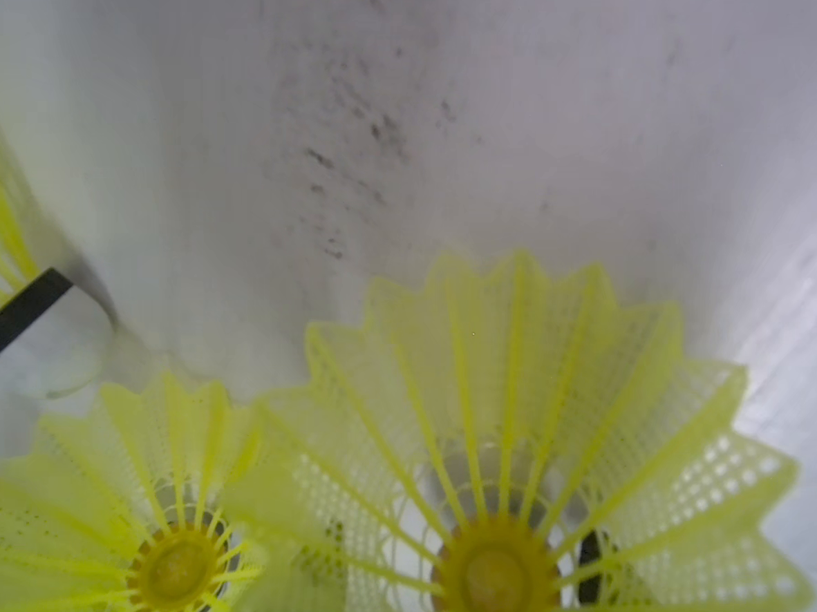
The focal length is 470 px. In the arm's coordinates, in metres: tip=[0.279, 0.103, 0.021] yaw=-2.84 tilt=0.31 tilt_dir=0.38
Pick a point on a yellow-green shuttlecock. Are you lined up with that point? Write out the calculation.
Yellow-green shuttlecock: pixel (98, 563)
Spot straight below the gripper: (471, 490)
Offset right in the image ~ -0.087 m
Offset up in the image ~ -0.020 m
Image right, in the arm's axes = (cos(yaw), sin(yaw)) = (cos(-2.84), sin(-2.84)) = (-0.955, -0.297)
Image up, in the arm's axes = (-sin(yaw), cos(yaw)) = (0.297, -0.955)
Move = offset right * image right + offset up * image up = -0.087 * (-0.955, -0.297) + (-0.020) * (0.297, -0.955) = (0.077, 0.045) m
Goal = tip + move = (0.279, 0.103) + (0.077, 0.045) = (0.356, 0.148) m
Distance to move = sqrt(0.077**2 + 0.045**2) = 0.089 m
Lined up (within 0.02 m)? 0.089 >= 0.02, so no
